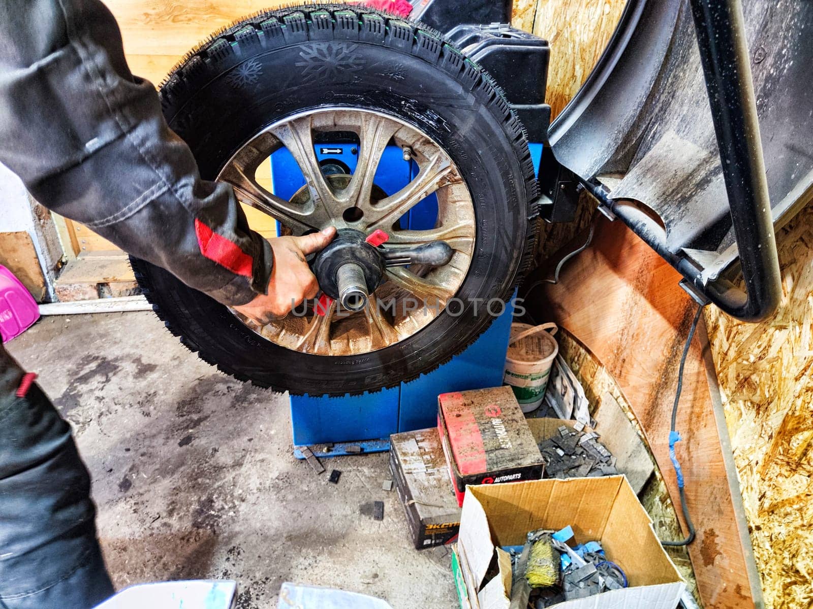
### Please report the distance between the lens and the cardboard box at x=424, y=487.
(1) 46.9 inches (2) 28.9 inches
(1)

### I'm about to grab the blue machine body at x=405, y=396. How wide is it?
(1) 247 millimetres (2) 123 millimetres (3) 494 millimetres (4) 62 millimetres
(3)

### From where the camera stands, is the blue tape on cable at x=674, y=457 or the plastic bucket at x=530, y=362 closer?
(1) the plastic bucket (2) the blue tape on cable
(2)

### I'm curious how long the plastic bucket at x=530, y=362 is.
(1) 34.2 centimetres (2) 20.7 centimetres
(2)

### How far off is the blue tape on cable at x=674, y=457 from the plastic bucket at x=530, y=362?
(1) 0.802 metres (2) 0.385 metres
(2)

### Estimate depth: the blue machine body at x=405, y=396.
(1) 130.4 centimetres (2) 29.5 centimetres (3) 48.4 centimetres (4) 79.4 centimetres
(1)

